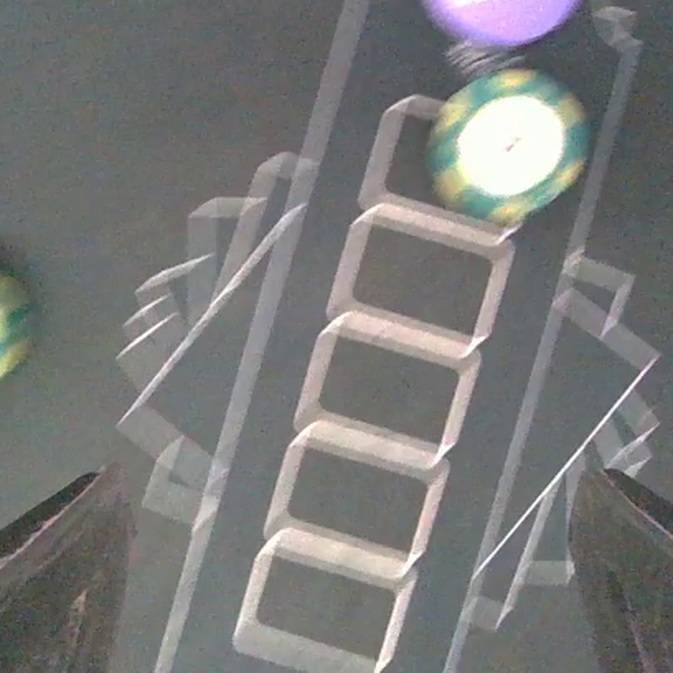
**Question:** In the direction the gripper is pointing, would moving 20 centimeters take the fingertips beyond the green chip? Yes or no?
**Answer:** Yes.

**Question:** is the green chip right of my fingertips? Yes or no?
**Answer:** Yes.

